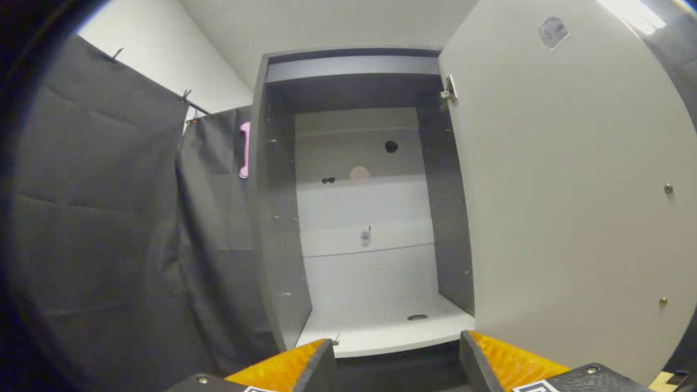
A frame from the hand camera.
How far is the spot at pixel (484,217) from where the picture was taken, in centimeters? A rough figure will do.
38 centimeters.
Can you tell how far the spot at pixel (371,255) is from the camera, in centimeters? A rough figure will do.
69 centimeters.
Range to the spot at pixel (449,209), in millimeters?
537 millimeters.
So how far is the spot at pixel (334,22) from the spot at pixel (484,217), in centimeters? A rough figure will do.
229 centimeters.
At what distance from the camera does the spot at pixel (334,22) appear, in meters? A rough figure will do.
1.78 meters.
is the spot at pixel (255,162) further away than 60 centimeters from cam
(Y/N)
N.
